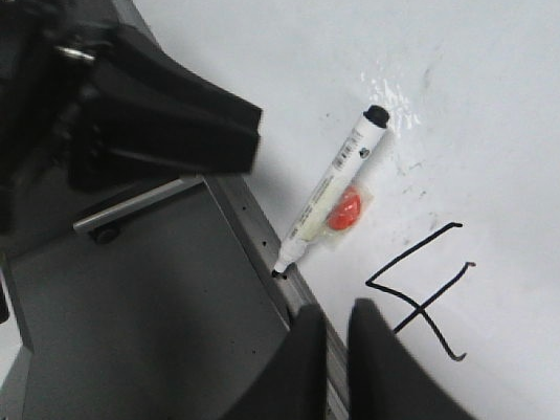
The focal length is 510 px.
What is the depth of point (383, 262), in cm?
30.0
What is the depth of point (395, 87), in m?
0.31
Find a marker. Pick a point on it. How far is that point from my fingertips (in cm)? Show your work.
Where the fingertips would meet: pixel (342, 339), depth ≈ 11.7 cm
Marker: pixel (368, 132), depth ≈ 27.8 cm
Forward = object depth - fingertip depth = 27.8 - 11.7 = 16.1 cm
Right of the fingertips ≈ 1.6 cm
Down from the fingertips ≈ -6.9 cm
Straight-line distance = sqrt(forward^2 + right^2 + down^2) = sqrt(16.1^2 + 1.6^2 + (-6.9)^2) = 17.6 cm
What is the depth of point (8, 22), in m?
0.19
